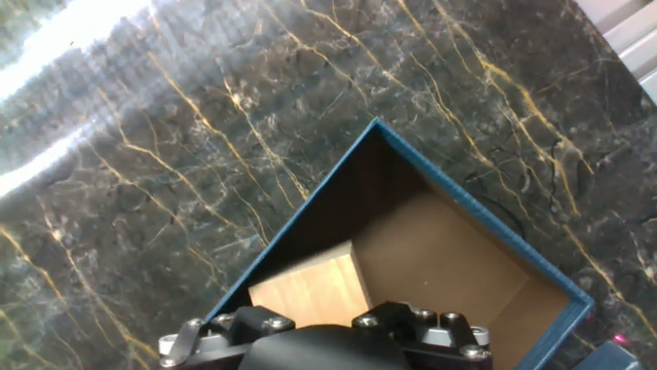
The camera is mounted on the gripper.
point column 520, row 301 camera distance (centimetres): 30
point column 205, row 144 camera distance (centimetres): 30
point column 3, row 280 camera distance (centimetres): 30
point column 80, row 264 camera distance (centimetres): 30
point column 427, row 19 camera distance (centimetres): 30
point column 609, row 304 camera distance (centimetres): 30
